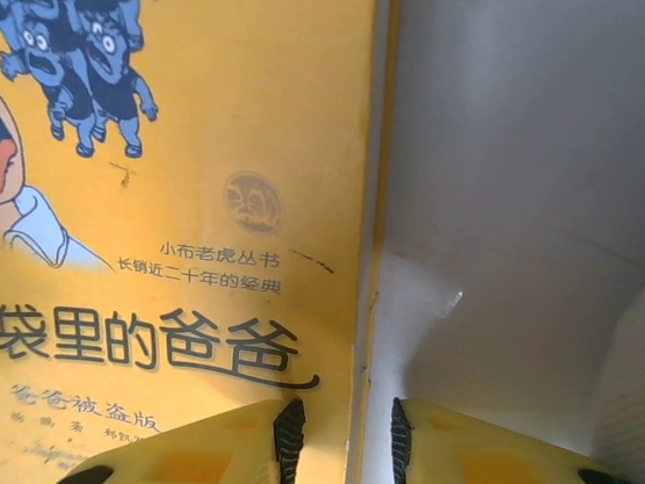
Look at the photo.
Where along the depth axis is the spot at pixel <77, 182>, counting from the camera? (in cm)
approx. 8.1 cm
Estimate the camera's range to the spot at pixel <154, 156>. (in cm)
approx. 7.4 cm
What's the z-distance of the spot at pixel <171, 272> from the camera? (in cm)
approx. 8.2 cm
Does the spot at pixel <168, 337> sit beyond the 4 cm mark from the camera? Reply YES or NO.
YES
